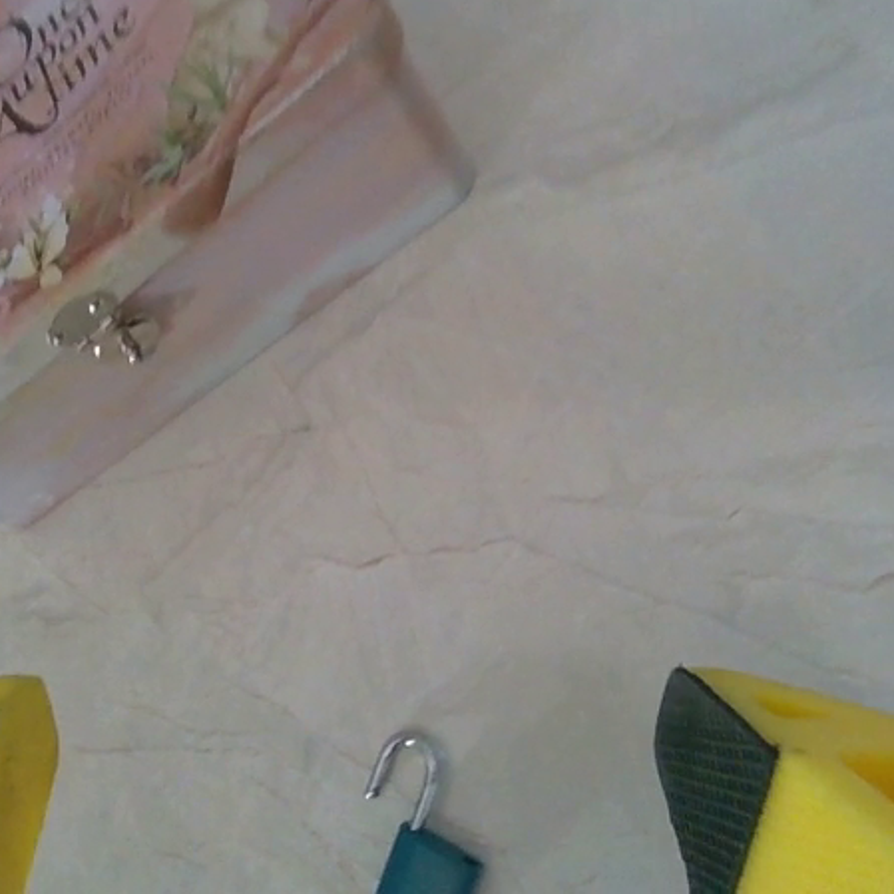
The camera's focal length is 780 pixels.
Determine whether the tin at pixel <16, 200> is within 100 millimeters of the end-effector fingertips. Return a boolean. false
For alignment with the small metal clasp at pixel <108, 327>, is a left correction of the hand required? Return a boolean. true
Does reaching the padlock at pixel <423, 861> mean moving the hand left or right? right
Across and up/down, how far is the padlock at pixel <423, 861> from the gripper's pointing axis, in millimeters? 20 to the right / 134 down
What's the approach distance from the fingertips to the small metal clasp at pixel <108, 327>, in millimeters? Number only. 156
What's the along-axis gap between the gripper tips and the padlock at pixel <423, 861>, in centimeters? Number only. 7.2
